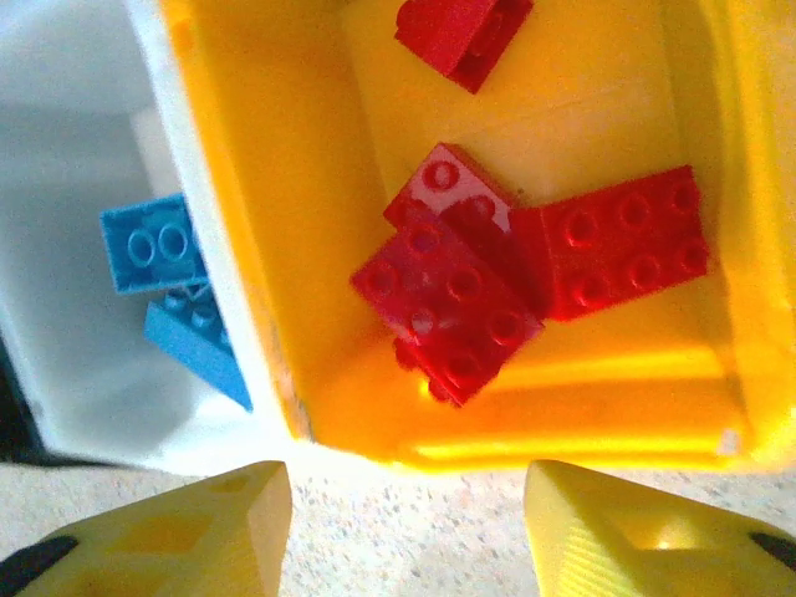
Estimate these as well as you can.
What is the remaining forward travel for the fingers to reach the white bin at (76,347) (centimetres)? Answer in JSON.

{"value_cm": 9.6}

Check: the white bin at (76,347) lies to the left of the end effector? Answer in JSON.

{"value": true}

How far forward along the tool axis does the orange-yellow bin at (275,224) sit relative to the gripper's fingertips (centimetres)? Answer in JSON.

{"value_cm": 5.5}

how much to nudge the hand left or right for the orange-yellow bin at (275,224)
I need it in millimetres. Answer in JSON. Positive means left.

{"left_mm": 34}

